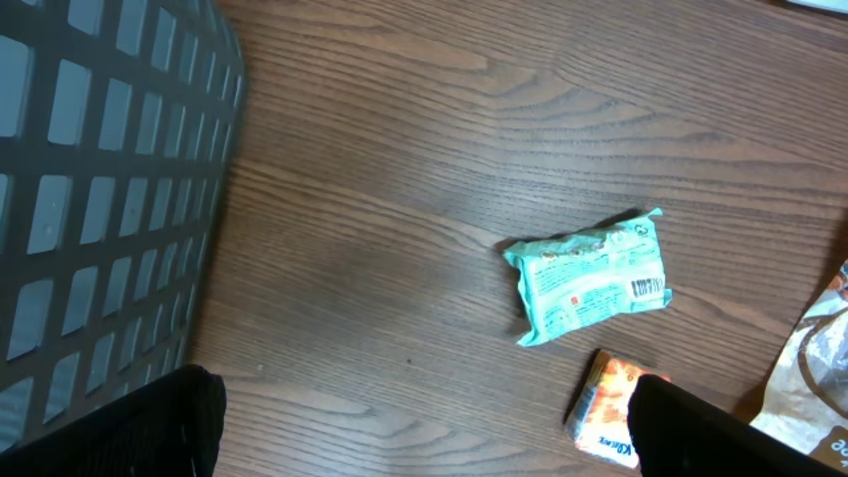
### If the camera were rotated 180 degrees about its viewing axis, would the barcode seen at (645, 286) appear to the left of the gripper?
Yes.

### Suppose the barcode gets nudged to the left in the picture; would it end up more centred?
Yes.

